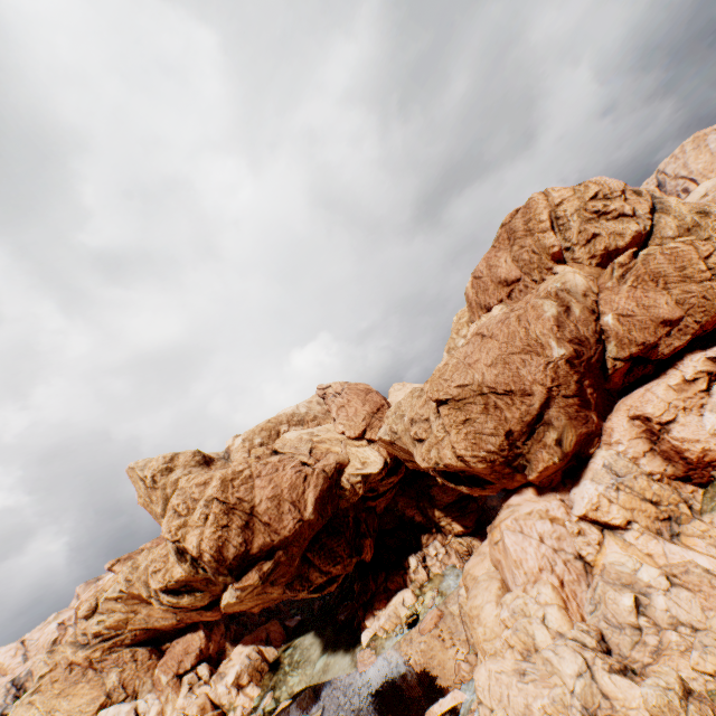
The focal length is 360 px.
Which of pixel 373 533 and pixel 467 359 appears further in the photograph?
pixel 373 533

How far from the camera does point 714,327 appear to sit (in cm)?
3391

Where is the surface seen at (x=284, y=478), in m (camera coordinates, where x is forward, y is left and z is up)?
(50.66, 10.37, -17.02)

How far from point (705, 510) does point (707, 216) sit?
1067 inches

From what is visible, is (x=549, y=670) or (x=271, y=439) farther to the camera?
(x=271, y=439)

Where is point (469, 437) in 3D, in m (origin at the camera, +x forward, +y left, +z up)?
(34.88, -10.84, -7.79)

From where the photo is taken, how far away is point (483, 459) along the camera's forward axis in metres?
34.0

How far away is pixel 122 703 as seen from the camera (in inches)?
2534

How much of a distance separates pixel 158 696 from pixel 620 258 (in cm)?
9545

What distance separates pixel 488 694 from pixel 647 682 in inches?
363

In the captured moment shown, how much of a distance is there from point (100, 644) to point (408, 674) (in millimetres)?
61813

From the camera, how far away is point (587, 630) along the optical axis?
24531mm

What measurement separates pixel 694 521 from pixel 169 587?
7272cm

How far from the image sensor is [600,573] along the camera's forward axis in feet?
89.9

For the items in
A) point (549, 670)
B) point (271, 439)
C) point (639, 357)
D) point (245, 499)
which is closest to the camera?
point (549, 670)

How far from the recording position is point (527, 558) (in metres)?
28.8

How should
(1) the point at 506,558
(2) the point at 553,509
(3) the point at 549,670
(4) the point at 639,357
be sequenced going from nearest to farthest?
(3) the point at 549,670
(1) the point at 506,558
(2) the point at 553,509
(4) the point at 639,357

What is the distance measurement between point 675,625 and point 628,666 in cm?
395

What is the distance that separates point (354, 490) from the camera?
184 feet

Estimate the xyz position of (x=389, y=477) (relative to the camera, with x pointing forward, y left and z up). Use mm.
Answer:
(60875, -5422, -20260)

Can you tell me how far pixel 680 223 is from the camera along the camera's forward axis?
3631cm

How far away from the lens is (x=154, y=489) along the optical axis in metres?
54.2

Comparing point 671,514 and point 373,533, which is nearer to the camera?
point 671,514
